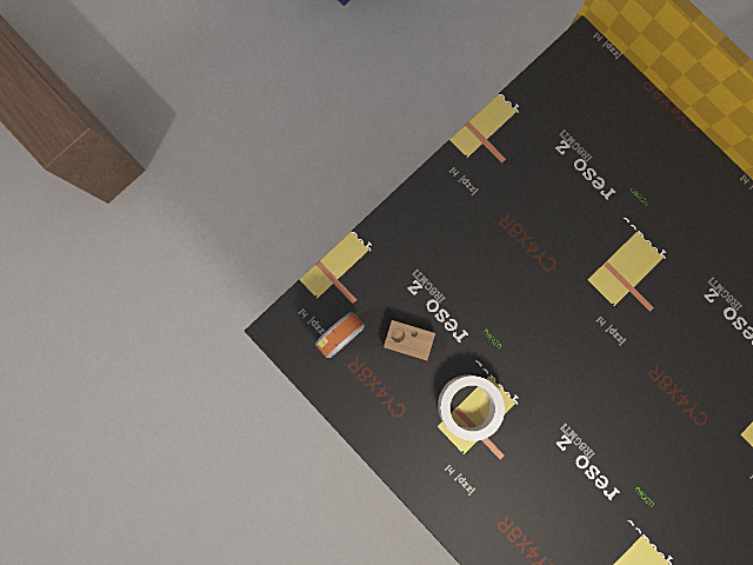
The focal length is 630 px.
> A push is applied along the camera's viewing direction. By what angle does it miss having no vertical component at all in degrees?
84°
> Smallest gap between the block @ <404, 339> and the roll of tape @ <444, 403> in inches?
2in
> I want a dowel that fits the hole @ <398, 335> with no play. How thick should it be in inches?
1in
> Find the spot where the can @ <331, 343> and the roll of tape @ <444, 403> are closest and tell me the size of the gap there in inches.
7in
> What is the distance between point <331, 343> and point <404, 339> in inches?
5in
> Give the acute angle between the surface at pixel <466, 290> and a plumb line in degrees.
90°
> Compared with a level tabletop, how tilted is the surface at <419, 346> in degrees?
0°
